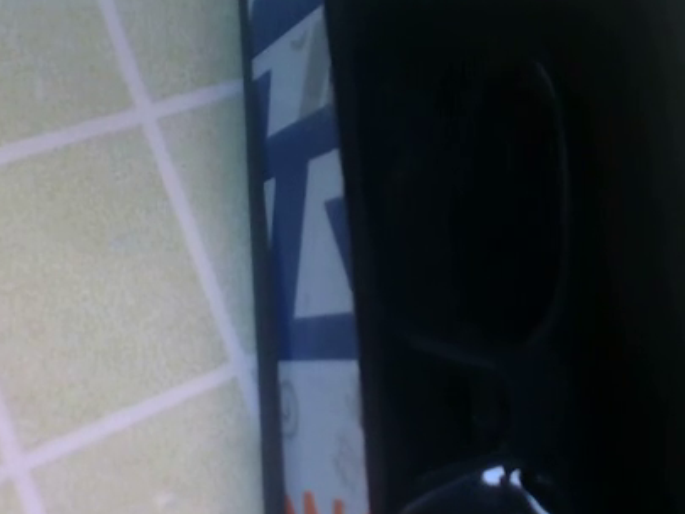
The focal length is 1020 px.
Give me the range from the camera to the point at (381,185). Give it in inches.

6.3in

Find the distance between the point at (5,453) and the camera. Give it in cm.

16.8cm

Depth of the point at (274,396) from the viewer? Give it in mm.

181mm

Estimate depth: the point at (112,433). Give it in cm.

17.5cm

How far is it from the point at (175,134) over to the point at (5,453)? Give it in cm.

6.1cm

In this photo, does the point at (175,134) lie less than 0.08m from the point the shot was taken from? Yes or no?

no

